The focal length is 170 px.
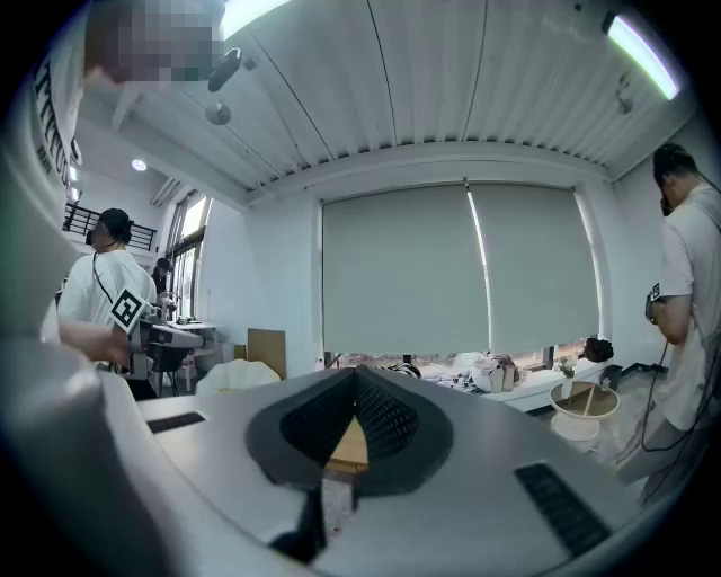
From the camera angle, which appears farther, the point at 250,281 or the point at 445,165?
the point at 250,281

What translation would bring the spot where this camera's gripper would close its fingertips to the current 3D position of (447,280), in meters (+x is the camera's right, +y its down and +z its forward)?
(0.907, -0.129, 1.488)

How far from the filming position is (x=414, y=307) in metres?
1.660

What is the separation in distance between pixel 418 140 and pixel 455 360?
253.3 cm

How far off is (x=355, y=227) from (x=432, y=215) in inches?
34.44

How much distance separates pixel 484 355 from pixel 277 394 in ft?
6.490

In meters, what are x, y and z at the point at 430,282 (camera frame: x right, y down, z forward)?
(0.732, -0.053, 1.637)

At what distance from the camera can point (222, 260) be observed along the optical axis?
2.283 meters

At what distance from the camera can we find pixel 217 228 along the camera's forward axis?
2436 millimetres

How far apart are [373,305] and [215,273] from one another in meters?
2.606

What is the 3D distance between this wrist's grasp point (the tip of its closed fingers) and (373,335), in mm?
1704

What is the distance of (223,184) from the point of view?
5.526 ft

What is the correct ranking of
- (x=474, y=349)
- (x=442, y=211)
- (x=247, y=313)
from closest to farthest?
(x=474, y=349) < (x=442, y=211) < (x=247, y=313)

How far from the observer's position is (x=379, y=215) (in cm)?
185.6

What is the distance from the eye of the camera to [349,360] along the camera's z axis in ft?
7.196

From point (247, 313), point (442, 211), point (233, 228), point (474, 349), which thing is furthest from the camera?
point (233, 228)

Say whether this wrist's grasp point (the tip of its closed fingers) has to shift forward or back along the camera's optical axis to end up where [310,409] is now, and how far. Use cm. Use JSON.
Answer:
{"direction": "back", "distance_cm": 4.6}

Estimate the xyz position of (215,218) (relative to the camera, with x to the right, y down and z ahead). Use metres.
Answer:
(-2.685, -1.309, 2.504)

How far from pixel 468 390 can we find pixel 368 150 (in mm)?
2718

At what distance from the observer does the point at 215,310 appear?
7.297ft

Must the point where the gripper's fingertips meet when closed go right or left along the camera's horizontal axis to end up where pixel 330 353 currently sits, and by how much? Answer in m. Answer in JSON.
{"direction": "left", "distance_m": 0.322}

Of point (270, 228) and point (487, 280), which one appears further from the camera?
point (270, 228)

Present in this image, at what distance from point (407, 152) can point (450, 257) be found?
4.015 ft

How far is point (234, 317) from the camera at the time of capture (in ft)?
6.775

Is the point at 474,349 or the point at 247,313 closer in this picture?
the point at 474,349

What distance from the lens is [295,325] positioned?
5.797 ft

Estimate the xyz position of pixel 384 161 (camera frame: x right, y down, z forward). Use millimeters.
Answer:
(282, -1354, 1571)
